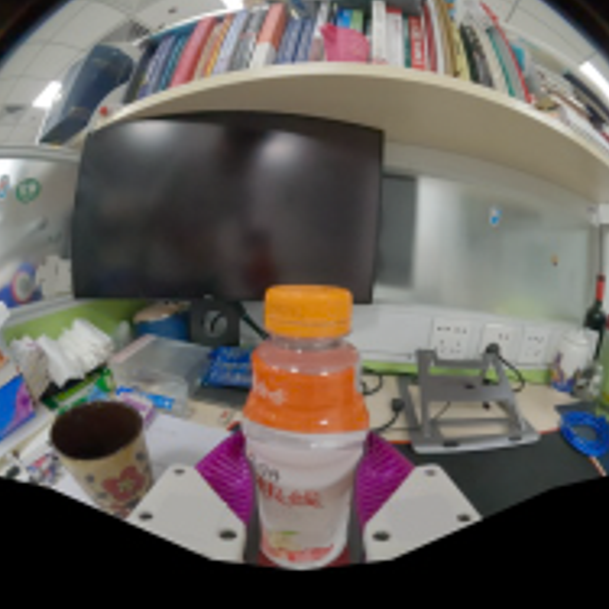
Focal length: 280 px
How far back from the lens is the surface at <390, 283> (cm)? 56.0
What distance is the dark monitor at <225, 205> from the camera at (cm)? 42.3
how about the surface at <370, 348>, is it farther than 26 cm from the camera yes
